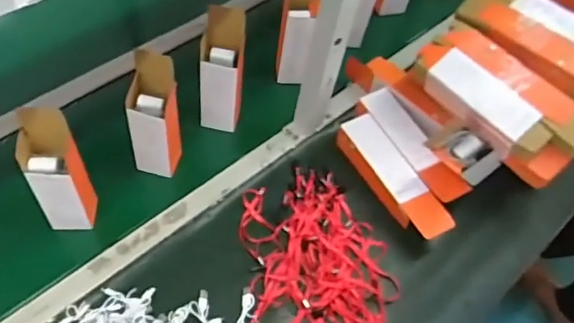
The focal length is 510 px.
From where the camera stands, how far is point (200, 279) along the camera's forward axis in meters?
0.795

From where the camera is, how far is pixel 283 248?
32.94 inches

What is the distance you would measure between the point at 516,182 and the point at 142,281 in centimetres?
63.5

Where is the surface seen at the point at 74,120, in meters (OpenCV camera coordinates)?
(-0.424, -0.082, 0.990)

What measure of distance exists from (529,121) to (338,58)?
30.5cm

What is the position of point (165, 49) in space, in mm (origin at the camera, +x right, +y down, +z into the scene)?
(-244, -225, 1002)

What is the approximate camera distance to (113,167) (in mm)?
1020

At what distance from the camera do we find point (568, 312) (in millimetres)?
1654

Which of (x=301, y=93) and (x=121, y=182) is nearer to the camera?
(x=301, y=93)

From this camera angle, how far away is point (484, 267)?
89.1 cm

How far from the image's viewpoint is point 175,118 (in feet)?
2.665

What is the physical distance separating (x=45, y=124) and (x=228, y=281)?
35.6 cm

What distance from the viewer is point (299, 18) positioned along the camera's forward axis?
88.1 centimetres

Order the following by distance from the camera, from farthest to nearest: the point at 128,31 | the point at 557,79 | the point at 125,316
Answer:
the point at 128,31 > the point at 557,79 > the point at 125,316

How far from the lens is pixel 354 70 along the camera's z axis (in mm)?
1016

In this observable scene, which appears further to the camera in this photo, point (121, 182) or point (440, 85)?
point (121, 182)

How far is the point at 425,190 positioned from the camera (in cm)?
86.3

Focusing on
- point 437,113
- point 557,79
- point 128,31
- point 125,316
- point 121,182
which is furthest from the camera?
point 128,31

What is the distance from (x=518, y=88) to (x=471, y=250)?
0.899 feet

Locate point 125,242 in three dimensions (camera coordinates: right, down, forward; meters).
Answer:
(-0.263, 0.130, 0.823)

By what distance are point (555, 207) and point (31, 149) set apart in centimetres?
83.8

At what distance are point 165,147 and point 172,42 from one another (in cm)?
30.2

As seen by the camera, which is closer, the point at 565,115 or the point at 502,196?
the point at 565,115
